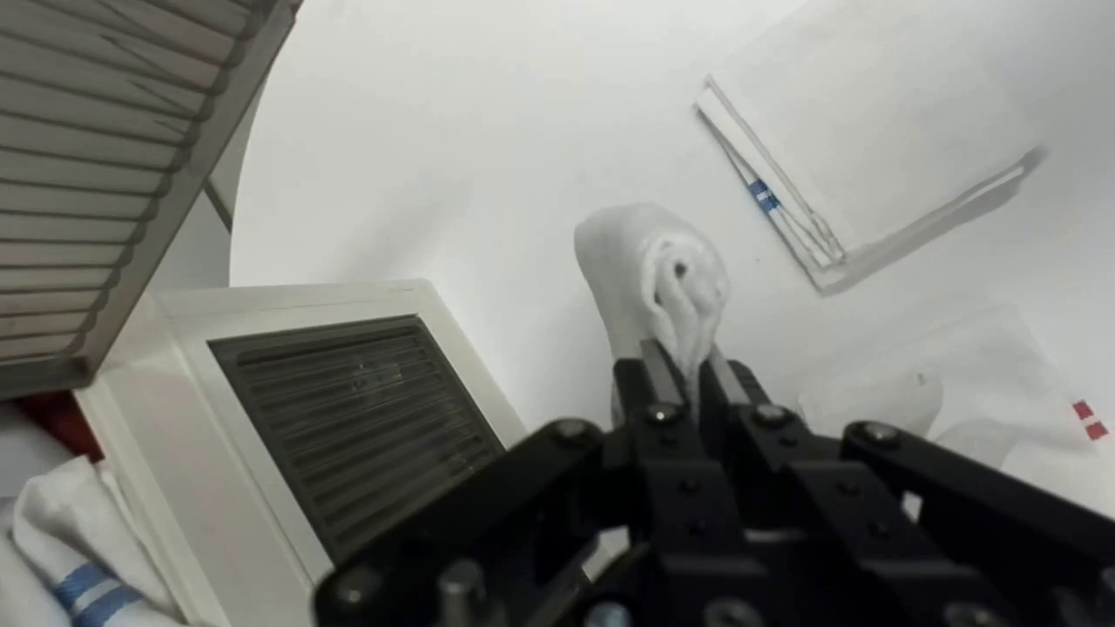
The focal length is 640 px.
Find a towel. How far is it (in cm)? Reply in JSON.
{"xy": [652, 266], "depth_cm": 16.8}
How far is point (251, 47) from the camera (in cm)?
23.2
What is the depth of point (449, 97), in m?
0.56
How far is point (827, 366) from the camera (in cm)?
45.2
